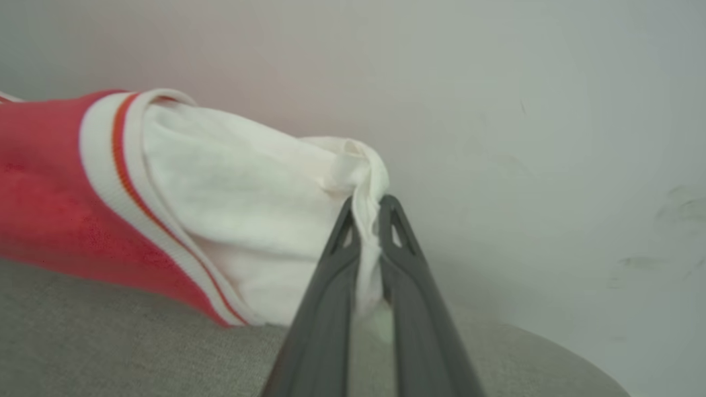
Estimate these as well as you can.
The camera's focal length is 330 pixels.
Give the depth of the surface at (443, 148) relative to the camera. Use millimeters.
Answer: ~330 millimeters
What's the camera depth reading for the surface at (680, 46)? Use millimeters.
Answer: ~230 millimeters
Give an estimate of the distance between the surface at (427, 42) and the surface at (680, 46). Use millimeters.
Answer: ~198 millimeters
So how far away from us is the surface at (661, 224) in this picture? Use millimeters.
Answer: ~344 millimeters
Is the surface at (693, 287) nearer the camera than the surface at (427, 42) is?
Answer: no
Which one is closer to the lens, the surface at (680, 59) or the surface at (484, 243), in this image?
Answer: the surface at (680, 59)
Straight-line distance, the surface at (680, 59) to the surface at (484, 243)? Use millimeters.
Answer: ~259 millimeters
